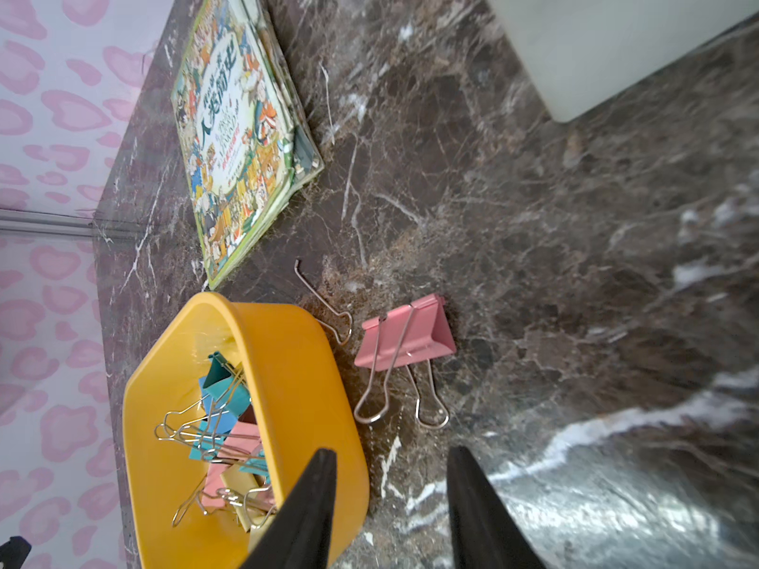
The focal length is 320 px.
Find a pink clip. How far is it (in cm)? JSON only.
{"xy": [429, 338], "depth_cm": 14.1}
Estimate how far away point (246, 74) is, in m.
0.25
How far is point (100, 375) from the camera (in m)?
0.63
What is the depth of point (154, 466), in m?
0.28
